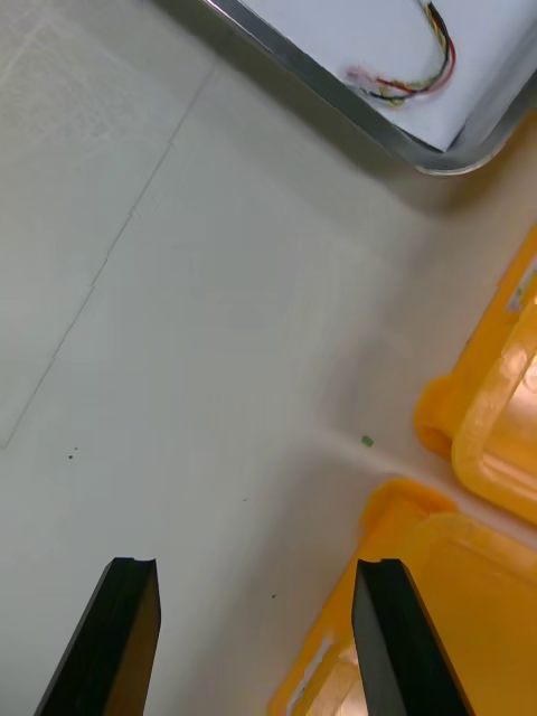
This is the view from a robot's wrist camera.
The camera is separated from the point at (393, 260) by 263 millimeters.
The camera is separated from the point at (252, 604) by 284 millimeters.
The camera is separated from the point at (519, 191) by 263 millimeters.
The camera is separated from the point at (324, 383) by 267 millimeters.
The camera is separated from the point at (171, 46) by 247 millimeters.
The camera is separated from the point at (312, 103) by 252 millimeters.
